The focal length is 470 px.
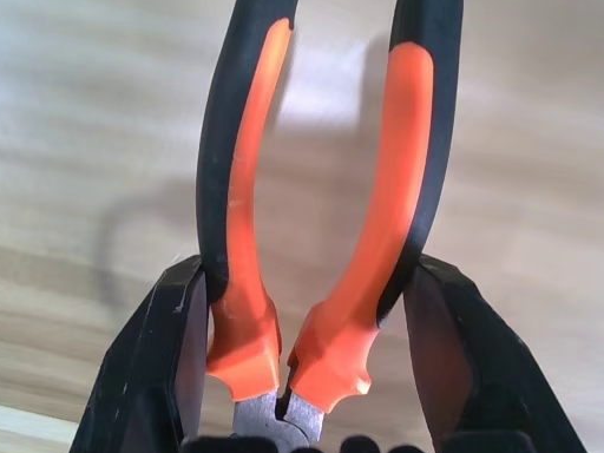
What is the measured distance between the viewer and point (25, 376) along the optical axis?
0.508 ft

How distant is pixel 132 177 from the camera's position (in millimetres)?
152

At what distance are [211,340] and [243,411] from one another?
0.021m

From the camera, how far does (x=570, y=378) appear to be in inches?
6.32

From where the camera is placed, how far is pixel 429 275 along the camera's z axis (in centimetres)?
11.0

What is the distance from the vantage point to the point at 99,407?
73mm

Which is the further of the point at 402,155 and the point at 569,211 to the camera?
the point at 569,211

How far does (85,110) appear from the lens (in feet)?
0.491

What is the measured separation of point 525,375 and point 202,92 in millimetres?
120

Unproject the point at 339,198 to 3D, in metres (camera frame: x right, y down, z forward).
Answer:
(0.012, -0.009, 0.154)

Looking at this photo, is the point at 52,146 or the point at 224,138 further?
the point at 52,146

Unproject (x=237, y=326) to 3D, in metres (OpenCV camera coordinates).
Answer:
(-0.016, 0.025, 0.115)

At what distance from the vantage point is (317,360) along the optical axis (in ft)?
0.376

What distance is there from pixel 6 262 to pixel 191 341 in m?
0.097

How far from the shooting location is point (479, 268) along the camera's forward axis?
15.7 centimetres

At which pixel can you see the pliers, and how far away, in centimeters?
[398, 172], 10.8 centimeters
